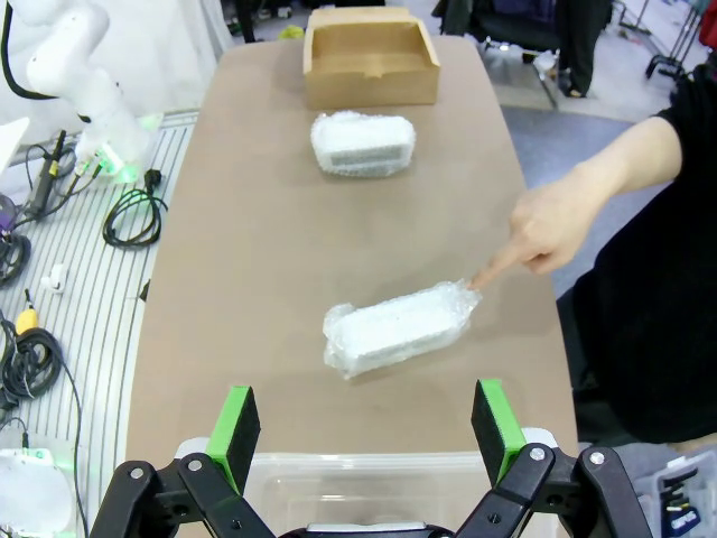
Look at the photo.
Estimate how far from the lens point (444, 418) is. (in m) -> about 0.473 m
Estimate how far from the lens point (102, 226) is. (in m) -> about 0.785 m
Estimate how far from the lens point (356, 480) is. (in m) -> about 0.446 m
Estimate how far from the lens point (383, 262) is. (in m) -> about 0.574 m
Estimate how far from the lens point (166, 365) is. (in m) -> about 0.512 m
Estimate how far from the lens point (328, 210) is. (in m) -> about 0.619 m
